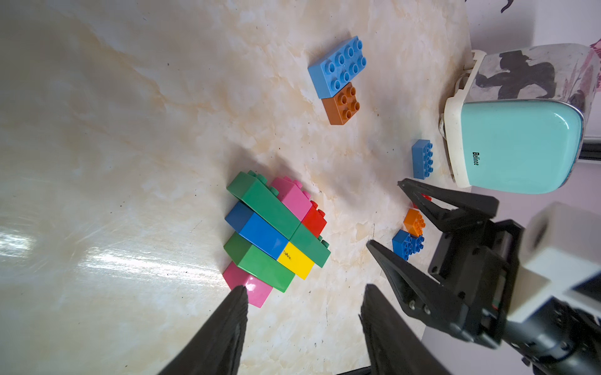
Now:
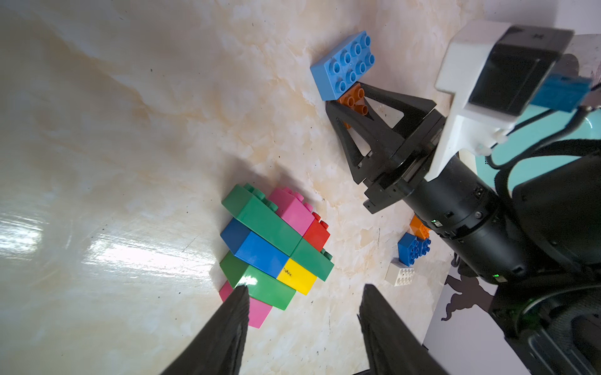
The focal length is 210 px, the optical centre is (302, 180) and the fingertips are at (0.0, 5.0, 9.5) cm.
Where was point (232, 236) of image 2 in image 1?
[236, 218]
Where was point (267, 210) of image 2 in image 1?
[269, 194]
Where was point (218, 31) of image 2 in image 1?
[227, 32]
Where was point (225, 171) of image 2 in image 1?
[231, 159]
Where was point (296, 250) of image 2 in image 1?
[295, 234]
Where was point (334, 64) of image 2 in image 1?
[329, 65]
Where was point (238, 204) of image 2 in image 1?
[242, 186]
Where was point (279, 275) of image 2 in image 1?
[279, 257]
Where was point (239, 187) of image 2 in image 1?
[243, 174]
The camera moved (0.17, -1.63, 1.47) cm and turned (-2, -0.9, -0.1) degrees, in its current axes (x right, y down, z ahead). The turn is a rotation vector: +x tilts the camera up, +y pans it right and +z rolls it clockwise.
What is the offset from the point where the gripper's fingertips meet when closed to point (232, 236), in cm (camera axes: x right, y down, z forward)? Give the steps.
Match in image 1: (236, 218)
Lens distortion: small
Without the rotation = (236, 218) rotated by (2, 0.9, 0.1) degrees = (240, 210)
Disparity in y = 210 - 236 = -26 px
Pixels from centre = 210 - 180 = 30 px
Depth = (focal length × move down - pixels from centre × move ahead) / disparity = (210 × (-1.63) - 30 × 1.47) / (-26) = (-342.3 - 44.1) / (-26) = -386.4 / (-26) = 14.9 cm
Right of the camera ≈ -4.9 cm
Down from the camera ≈ 3.7 cm
Offset = (right, down, depth) - fingertips = (-4.9, 3.7, 14.9) - (0.0, 5.0, 9.5) = (-4.9, -1.3, 5.4) cm
Between the fingers? no
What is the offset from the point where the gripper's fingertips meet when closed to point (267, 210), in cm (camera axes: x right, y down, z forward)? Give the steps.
Match in image 1: (269, 194)
Lens distortion: small
Without the rotation = (269, 194) rotated by (2, 0.9, 0.1) degrees = (272, 187)
Disparity in y = 187 - 210 = -23 px
Pixels from centre = 187 - 180 = 7 px
Depth = (focal length × move down - pixels from centre × move ahead) / disparity = (210 × (-1.63) - 7 × 1.47) / (-23) = (-342.3 - 10.29) / (-23) = -352.59 / (-23) = 15.3 cm
Right of the camera = (x - centre x) × depth / focal length = (267 - 302) × 15.3 / 210 = -2.5 cm
Down from the camera = (y - centre y) × depth / focal length = (210 - 180) × 15.3 / 210 = 2.2 cm
Offset = (right, down, depth) - fingertips = (-2.5, 2.2, 15.3) - (0.0, 5.0, 9.5) = (-2.5, -2.8, 5.8) cm
Between the fingers? no
